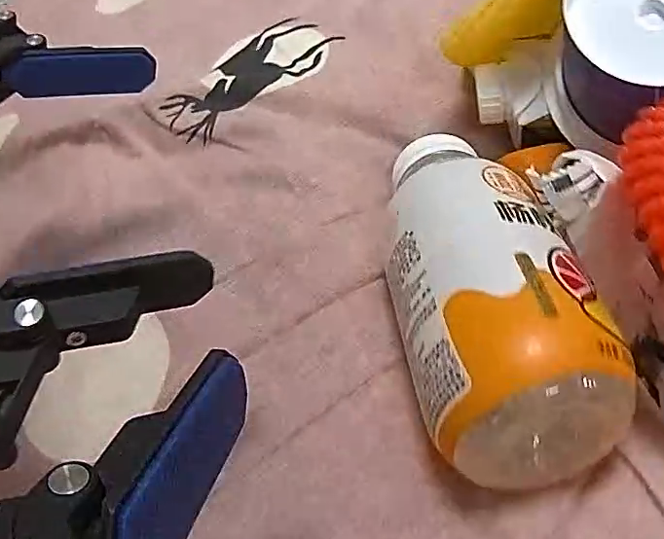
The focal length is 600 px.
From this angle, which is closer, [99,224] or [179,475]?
[179,475]

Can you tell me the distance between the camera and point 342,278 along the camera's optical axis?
0.229 meters

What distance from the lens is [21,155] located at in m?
0.308

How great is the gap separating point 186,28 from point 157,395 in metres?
0.247

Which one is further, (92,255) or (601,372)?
(92,255)

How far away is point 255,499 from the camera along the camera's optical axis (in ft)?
0.581

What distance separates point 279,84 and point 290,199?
71 mm

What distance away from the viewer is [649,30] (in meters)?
0.170

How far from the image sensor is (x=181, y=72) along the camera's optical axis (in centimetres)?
32.4

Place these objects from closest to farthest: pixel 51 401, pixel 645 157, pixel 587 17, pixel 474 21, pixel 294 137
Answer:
pixel 645 157, pixel 587 17, pixel 51 401, pixel 474 21, pixel 294 137

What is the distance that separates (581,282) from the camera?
0.519ft

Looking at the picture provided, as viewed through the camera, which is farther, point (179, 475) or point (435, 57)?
point (435, 57)

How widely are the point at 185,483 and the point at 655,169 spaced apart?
14.8 centimetres

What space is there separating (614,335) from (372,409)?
81mm

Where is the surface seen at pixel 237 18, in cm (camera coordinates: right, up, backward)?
(-6.4, 15.2, -34.8)

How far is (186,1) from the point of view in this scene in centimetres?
37.8

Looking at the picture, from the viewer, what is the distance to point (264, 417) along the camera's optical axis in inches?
7.63

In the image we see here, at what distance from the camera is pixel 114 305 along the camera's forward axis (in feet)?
0.473

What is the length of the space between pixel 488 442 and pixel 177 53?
0.950 ft

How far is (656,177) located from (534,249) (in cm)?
4.2

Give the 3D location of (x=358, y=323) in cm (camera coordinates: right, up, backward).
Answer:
(0.9, -1.9, -21.6)

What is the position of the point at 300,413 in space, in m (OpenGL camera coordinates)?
(-0.011, -0.047, -0.194)

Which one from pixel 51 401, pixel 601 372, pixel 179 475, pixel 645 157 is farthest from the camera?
pixel 51 401
